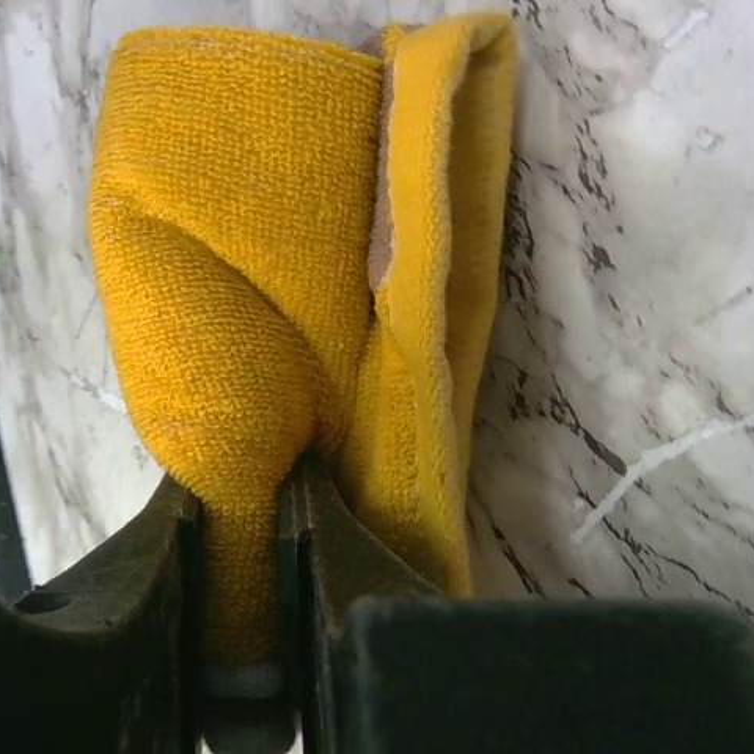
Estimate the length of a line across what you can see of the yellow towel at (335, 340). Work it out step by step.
Actual size ≈ 6.8 cm
Edges: (110, 340), (487, 340)
Size in pixels = 487 - 110 = 377 px
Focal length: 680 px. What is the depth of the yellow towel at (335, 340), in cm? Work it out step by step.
Depth = focal length · actual size / size in pixels = 680 · 6.8 / 377 = 12.3 cm
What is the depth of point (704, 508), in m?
0.100
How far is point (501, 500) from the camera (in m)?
0.127
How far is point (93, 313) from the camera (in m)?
0.265
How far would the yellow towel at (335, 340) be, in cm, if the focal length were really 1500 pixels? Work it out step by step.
Depth = focal length · actual size / size in pixels = 1500 · 6.8 / 377 = 27.1 cm
